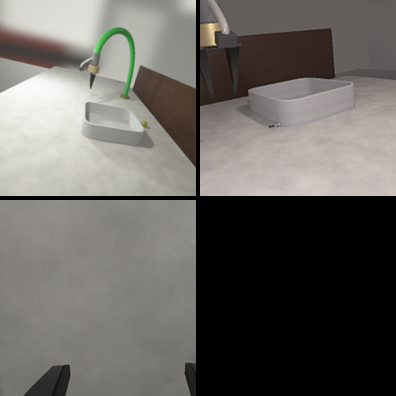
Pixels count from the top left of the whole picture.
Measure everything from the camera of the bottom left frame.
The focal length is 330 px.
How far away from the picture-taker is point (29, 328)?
0.255m

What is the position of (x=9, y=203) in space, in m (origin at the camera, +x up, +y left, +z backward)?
(0.060, 0.056, -0.218)

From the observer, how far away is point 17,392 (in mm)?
281

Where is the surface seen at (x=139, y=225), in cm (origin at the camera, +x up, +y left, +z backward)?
(4.7, -2.7, -21.7)

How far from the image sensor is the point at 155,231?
0.714 feet

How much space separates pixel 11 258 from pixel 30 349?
0.237ft

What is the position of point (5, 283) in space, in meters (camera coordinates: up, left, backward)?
(0.010, 0.064, -0.242)

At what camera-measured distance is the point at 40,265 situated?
23.4 cm

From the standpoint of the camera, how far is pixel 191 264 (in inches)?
8.86

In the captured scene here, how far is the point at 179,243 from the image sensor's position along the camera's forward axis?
8.65 inches

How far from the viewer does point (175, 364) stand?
10.22 inches

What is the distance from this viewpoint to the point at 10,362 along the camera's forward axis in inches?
10.60

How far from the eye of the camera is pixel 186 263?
0.739ft
